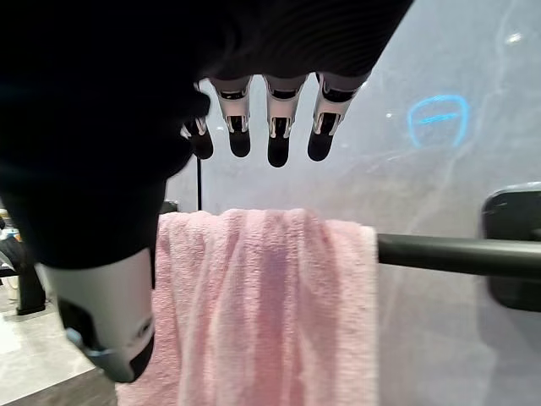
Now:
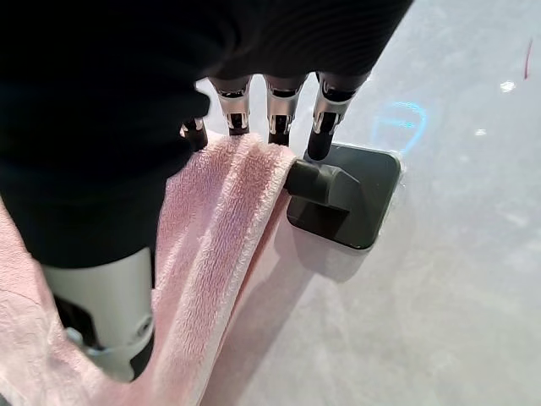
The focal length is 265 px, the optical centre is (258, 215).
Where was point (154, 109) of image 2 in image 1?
on the gripper
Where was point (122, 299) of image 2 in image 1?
on the gripper
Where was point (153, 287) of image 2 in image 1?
on the gripper
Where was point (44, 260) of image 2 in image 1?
on the gripper
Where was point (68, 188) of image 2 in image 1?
on the gripper
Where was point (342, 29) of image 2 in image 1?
on the gripper
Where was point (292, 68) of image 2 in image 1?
on the gripper
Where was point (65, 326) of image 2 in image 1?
on the gripper
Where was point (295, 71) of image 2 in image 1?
on the gripper
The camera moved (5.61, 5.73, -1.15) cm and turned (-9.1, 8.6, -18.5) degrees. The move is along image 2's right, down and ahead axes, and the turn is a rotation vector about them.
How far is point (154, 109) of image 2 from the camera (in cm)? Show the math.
In image 1: it moves with the camera, so can't triangulate
Depth ≈ 5.2 cm
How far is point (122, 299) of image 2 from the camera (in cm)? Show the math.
In image 1: it moves with the camera, so can't triangulate
Depth ≈ 6.7 cm
